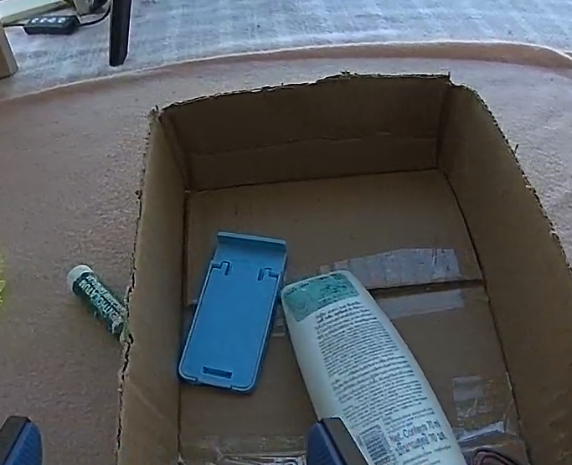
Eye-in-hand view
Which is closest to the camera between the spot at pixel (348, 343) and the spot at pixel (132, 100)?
The spot at pixel (348, 343).

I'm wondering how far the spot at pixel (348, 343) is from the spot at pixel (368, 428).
38 millimeters.

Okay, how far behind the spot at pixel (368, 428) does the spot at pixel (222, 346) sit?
52 millimeters.

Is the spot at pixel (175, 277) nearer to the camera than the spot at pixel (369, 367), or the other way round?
The spot at pixel (369, 367).

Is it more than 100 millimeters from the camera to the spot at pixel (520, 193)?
Yes.

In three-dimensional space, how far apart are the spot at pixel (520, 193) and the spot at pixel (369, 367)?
104 millimeters.

